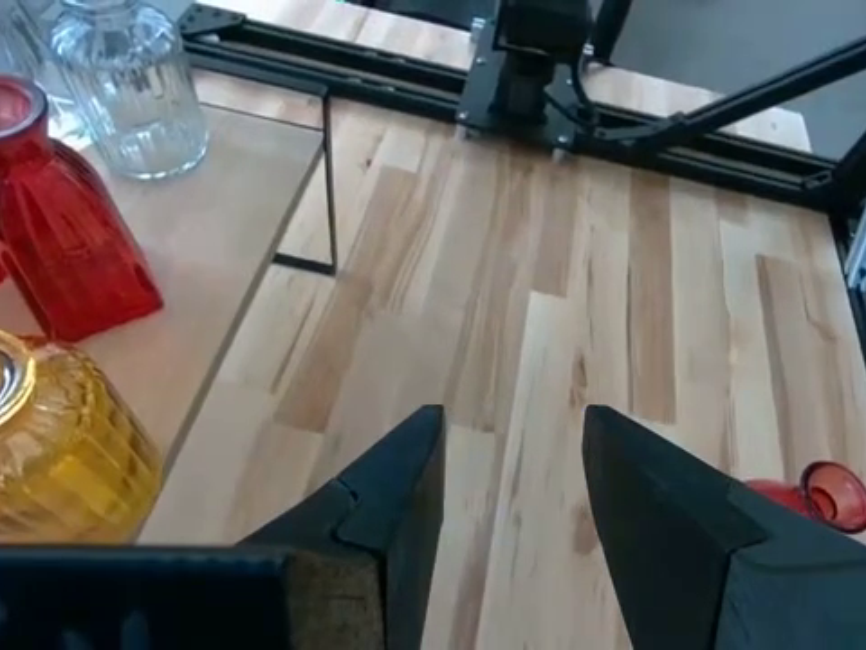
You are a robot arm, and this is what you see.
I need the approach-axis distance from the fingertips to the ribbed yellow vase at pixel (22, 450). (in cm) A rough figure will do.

Something like 5 cm.

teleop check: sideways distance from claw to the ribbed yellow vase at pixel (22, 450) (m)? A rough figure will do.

0.14 m to the left or so.

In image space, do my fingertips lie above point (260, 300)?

No.

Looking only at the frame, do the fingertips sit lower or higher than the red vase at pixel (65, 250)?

The fingertips are lower in the frame.

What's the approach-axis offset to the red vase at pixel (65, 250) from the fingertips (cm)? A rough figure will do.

Still 15 cm.

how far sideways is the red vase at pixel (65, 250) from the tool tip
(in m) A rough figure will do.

I'd say 0.18 m to the left.

